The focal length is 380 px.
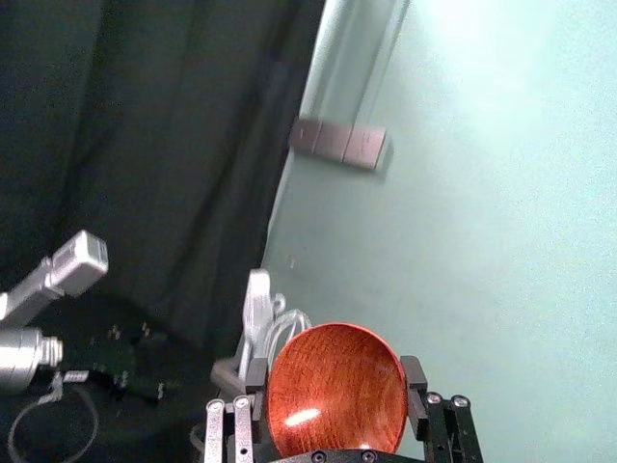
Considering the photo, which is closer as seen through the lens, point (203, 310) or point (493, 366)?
point (493, 366)

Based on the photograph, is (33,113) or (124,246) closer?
(33,113)

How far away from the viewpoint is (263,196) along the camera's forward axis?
1.000 meters

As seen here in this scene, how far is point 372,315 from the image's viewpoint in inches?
35.10

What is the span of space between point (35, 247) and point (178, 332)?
1.345 ft

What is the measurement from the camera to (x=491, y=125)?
2.588ft

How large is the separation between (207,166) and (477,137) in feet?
1.998

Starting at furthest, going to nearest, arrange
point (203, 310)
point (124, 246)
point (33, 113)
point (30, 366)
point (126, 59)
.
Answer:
point (203, 310) → point (124, 246) → point (126, 59) → point (33, 113) → point (30, 366)

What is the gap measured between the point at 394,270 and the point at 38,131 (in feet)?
2.481

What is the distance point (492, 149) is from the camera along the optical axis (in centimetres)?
78.6

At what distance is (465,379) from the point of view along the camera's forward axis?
30.81 inches

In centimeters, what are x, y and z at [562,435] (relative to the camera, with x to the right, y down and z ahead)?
(47.0, 37.5, 69.4)

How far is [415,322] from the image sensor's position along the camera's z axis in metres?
0.841

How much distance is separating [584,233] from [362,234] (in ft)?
1.443

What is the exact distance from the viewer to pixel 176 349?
0.725m

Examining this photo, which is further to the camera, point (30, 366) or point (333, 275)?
point (333, 275)

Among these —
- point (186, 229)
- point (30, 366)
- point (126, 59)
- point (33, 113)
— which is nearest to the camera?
point (30, 366)

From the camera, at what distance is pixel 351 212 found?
93.8cm

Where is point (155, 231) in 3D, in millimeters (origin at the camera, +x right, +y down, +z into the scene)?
(-351, -3, 875)

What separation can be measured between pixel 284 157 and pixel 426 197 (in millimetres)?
383

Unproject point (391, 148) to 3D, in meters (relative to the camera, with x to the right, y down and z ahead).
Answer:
(0.198, -0.199, 0.894)

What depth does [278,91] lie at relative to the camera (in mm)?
948

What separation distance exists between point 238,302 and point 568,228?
30.13 inches
